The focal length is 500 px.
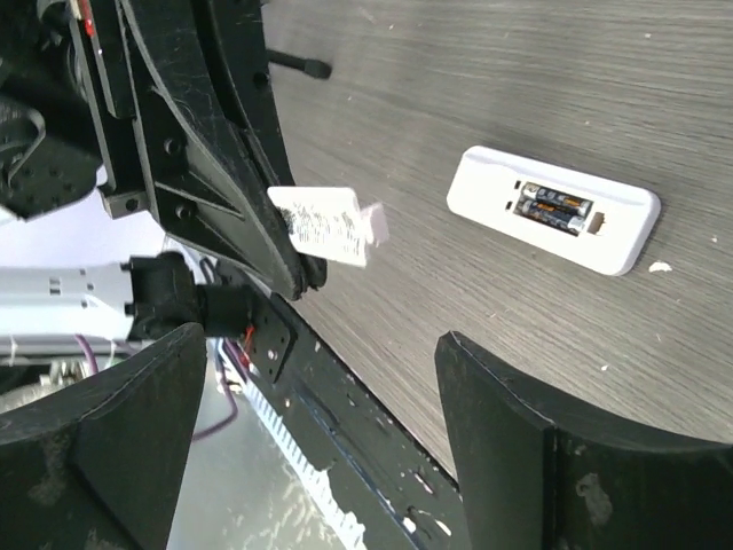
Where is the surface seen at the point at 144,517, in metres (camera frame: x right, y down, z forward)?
(-0.043, 0.047, 0.092)

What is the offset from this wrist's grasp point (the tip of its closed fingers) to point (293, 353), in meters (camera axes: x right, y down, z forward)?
(-0.062, 0.064, 0.363)

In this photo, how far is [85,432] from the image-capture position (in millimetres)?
69

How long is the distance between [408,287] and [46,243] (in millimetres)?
602

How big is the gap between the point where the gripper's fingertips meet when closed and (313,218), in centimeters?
3.9

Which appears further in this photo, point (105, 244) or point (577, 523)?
point (105, 244)

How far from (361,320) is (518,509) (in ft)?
1.189

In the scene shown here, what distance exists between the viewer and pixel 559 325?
0.313 metres

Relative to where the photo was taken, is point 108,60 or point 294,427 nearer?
point 108,60

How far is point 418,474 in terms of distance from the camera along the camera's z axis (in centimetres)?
38.1

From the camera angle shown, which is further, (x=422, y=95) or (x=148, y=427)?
(x=422, y=95)

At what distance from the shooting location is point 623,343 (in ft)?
0.934

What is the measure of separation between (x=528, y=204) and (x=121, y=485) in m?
0.283

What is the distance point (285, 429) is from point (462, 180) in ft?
1.030

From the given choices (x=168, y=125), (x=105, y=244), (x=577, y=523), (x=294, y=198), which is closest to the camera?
(x=577, y=523)

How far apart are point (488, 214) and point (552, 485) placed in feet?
0.906

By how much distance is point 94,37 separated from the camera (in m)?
0.169

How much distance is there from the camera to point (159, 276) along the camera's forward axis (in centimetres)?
48.7

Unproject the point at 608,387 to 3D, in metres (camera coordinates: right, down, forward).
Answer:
(0.136, 0.064, 0.289)

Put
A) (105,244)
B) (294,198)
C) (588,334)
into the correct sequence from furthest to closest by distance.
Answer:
(105,244) → (588,334) → (294,198)

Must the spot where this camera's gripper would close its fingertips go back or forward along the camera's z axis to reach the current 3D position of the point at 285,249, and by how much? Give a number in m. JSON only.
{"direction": "forward", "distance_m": 0.032}

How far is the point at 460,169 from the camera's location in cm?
35.4

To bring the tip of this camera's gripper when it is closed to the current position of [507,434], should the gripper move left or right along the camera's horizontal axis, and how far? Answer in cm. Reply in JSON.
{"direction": "right", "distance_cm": 3.8}

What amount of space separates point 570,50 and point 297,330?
13.41 inches

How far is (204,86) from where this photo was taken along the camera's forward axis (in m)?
0.176

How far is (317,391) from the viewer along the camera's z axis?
0.480m

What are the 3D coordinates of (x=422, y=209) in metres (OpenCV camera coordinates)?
(0.043, -0.053, 0.402)
